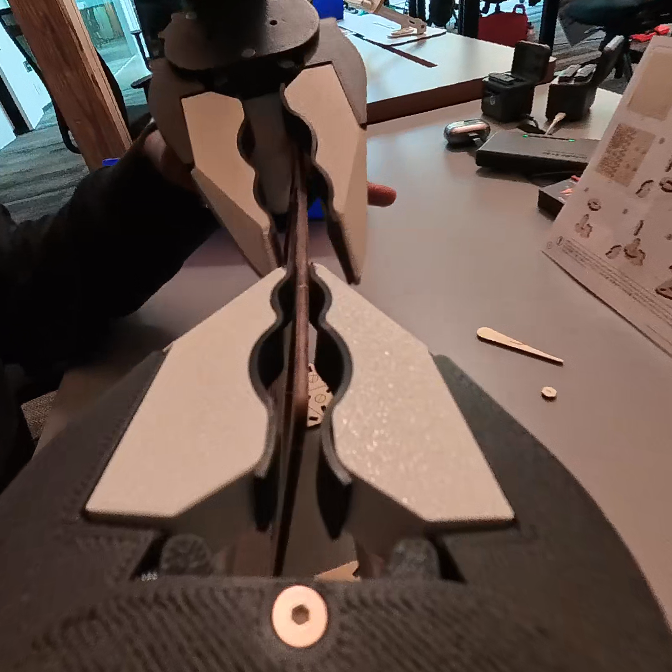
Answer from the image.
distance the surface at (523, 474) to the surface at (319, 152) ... 140 mm
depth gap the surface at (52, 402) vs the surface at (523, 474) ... 302 mm
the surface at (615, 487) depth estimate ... 255 mm
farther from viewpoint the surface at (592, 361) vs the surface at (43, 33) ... the surface at (43, 33)
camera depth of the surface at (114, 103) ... 1731 mm
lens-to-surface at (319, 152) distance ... 171 mm
